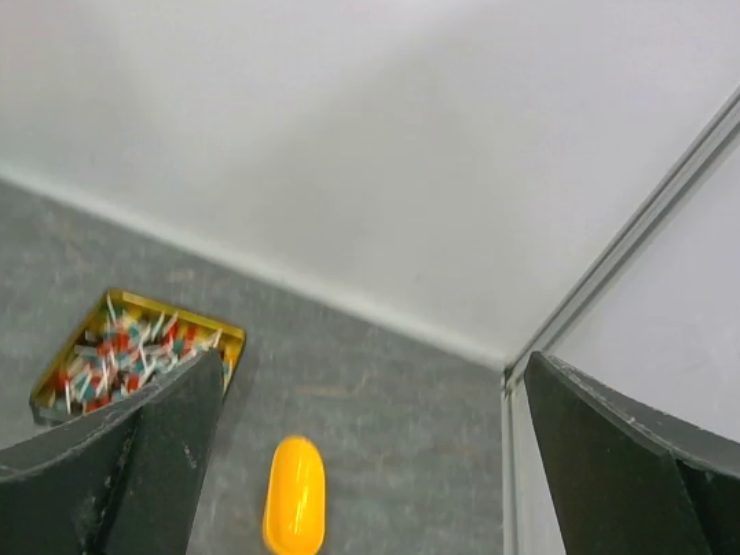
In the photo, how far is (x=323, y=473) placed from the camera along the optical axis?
611 millimetres

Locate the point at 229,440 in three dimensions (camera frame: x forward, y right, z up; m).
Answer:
(0.601, -0.158, -0.183)

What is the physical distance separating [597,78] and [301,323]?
18.95 inches

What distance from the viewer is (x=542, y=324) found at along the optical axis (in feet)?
2.640

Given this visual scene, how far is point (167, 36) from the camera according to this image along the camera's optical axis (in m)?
0.636

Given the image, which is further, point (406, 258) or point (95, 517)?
point (406, 258)

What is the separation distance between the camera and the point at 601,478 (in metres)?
0.099

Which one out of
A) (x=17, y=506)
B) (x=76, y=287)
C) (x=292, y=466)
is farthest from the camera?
(x=76, y=287)

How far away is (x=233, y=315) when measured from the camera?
2.404 ft

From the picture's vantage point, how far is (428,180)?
69.6 centimetres

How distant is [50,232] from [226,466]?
410 millimetres

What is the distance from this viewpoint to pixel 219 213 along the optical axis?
775 millimetres

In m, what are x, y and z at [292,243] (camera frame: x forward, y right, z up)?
(0.789, -0.113, 0.049)

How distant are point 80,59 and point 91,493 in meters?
0.730

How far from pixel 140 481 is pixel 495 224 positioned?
0.664 metres

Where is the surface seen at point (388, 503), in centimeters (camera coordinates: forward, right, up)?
(60.9, 2.1, -25.9)

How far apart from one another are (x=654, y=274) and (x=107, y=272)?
68.2 cm

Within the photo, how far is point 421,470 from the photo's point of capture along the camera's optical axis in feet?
2.148

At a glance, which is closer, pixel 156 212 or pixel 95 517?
pixel 95 517

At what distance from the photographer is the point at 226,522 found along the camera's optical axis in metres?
0.536

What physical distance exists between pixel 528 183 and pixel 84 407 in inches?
22.43

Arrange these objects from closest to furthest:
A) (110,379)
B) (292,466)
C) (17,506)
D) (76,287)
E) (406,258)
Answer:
(17,506), (292,466), (110,379), (76,287), (406,258)

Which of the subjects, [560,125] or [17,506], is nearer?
[17,506]
